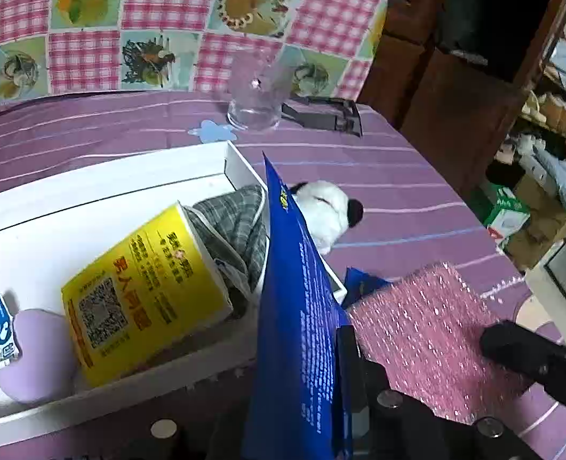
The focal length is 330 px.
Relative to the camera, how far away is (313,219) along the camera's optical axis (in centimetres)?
25.2

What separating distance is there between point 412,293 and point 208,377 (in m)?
0.13

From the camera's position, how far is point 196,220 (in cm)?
20.1

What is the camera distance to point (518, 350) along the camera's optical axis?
116 mm

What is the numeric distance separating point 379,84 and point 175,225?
530mm

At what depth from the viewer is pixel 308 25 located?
0.42 metres

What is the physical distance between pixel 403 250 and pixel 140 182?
258 mm

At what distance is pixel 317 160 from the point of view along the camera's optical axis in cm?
38.4

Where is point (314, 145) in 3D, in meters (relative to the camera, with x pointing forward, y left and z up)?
(0.413, -0.039, 0.110)

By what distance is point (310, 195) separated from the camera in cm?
27.6

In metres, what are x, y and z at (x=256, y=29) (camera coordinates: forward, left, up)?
(0.417, 0.048, 0.296)

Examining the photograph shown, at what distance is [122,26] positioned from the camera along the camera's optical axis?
359 mm

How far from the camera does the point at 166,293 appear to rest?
158mm

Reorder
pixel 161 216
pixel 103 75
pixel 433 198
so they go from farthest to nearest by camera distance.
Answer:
1. pixel 103 75
2. pixel 433 198
3. pixel 161 216

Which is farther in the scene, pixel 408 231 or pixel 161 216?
pixel 408 231

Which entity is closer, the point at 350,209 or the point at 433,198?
the point at 350,209

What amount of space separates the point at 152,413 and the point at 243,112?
350 mm

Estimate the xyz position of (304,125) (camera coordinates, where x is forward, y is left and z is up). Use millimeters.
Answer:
(447, -28, 149)

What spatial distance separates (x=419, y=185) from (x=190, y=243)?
0.32m

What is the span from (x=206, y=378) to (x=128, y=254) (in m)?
0.09

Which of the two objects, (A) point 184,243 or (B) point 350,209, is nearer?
(A) point 184,243

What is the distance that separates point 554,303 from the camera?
1054 millimetres

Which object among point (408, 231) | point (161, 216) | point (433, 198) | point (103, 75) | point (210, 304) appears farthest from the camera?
point (103, 75)
